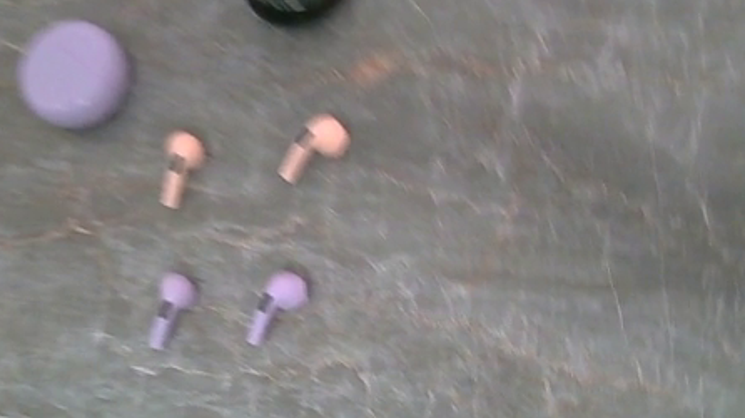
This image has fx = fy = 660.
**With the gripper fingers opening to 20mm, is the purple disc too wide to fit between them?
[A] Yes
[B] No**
[A] Yes

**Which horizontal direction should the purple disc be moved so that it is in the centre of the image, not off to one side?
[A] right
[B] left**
[A] right

